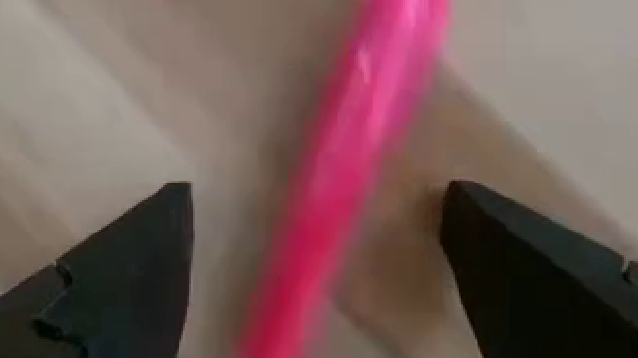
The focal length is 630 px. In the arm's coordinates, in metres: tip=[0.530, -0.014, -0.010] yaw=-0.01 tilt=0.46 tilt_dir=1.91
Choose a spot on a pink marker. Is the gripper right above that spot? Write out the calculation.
Pink marker: pixel (345, 176)
Going straight down, the gripper lands at: (327, 206)
Gap right in the image ≈ 0.004 m
Gap up in the image ≈ 0.005 m
Image right, in the arm's axes = (cos(yaw), sin(yaw)) = (cos(-0.01), sin(-0.01)) = (1.000, -0.010)
Image up, in the arm's axes = (-sin(yaw), cos(yaw)) = (0.010, 1.000)
Move = gap right * image right + gap up * image up = 0.004 * (1.000, -0.010) + 0.005 * (0.010, 1.000) = (0.004, 0.005) m
Target = tip + move = (0.530, -0.014) + (0.004, 0.005) = (0.534, -0.009) m
Length of the move = sqrt(0.004^2 + 0.005^2) = 0.006 m
Lined up (within 0.02 m)? 0.006 < 0.02, so yes
